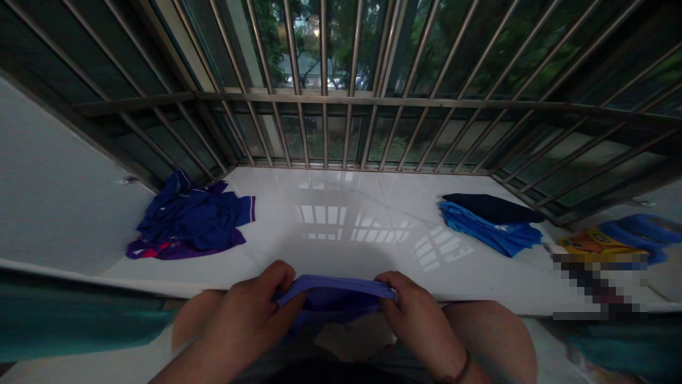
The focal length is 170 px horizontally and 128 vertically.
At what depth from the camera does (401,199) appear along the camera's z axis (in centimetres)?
105.1

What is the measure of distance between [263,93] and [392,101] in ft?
1.605

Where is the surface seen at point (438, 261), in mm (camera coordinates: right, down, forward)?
(1027, 997, 1664)

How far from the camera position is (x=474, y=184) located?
91.0 cm

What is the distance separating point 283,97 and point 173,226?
718mm

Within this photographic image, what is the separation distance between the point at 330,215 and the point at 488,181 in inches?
40.98

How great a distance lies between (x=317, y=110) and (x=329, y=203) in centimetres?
80.2

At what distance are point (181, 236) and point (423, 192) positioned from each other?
113.8 centimetres

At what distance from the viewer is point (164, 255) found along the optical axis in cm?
49.9

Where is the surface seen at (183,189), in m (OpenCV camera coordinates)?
(-0.563, 0.011, 0.611)

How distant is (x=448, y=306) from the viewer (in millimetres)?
541

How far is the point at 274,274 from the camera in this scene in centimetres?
20.1

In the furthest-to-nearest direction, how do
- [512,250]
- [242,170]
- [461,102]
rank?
[242,170], [461,102], [512,250]

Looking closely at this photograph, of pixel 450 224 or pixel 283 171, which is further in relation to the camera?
pixel 283 171

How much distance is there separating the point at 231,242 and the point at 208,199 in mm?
278

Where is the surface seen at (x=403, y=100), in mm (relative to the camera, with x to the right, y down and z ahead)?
(250, -427, 617)

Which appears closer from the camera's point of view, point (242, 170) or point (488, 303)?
point (488, 303)

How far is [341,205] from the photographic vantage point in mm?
1262

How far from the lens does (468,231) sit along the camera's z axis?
1.860ft

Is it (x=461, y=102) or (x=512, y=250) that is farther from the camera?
(x=461, y=102)

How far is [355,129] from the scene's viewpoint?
2.669 feet

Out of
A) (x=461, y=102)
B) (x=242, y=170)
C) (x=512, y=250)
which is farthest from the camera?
(x=242, y=170)

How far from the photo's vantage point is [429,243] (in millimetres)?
1826
